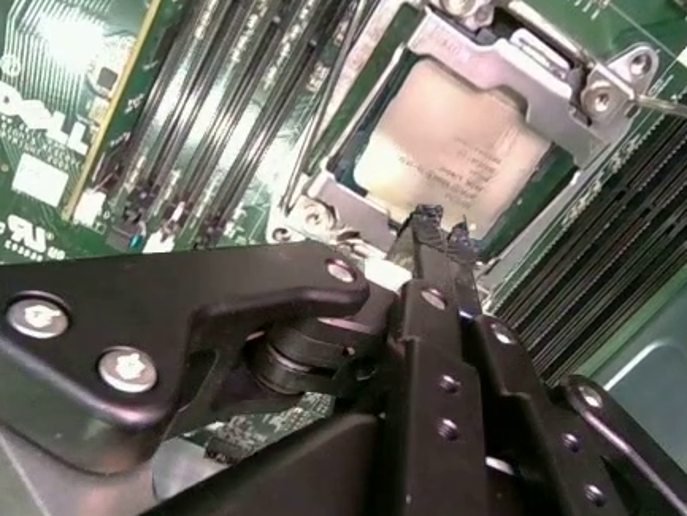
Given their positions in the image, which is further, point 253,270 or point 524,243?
point 524,243

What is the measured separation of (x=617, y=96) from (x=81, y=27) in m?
0.138

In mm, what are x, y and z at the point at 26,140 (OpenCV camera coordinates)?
(-87, -32, 179)

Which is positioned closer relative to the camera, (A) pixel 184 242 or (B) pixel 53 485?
(B) pixel 53 485

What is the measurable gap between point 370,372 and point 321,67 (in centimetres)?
8.7

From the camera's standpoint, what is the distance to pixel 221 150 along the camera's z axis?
0.176 meters

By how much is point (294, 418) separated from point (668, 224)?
14.1 cm

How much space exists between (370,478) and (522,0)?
128 mm

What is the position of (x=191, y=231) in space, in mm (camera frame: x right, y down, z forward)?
(-43, -8, 184)

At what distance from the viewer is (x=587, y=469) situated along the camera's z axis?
0.086 meters

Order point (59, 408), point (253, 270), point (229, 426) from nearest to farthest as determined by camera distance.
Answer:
point (59, 408) < point (253, 270) < point (229, 426)

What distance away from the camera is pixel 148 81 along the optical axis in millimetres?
158

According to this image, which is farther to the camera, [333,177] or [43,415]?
[333,177]

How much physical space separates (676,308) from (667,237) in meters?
0.027

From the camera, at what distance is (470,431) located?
82 millimetres

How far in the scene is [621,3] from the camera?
0.515 feet

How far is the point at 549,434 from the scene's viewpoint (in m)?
0.090

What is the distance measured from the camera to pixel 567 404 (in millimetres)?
111

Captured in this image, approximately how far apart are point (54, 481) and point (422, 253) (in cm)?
9.1

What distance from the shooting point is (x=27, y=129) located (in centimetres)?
17.8

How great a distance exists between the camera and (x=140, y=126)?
0.563ft

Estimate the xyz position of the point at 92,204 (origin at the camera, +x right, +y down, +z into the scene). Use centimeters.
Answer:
(-6.4, -1.4, 16.7)

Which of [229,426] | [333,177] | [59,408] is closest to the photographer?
[59,408]
